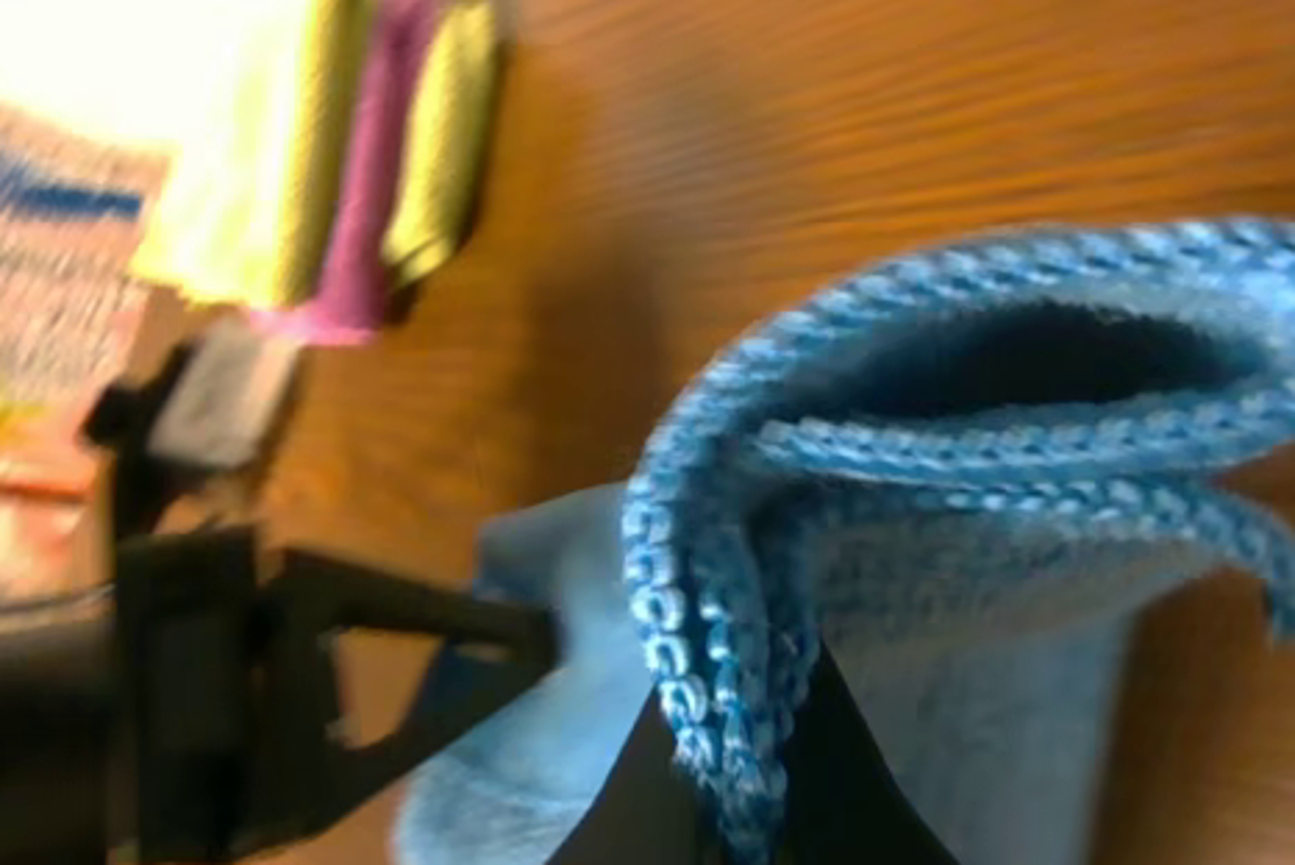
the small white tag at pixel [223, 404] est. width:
25 mm.
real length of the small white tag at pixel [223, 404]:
38 mm.
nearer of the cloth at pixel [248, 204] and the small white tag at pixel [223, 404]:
The small white tag.
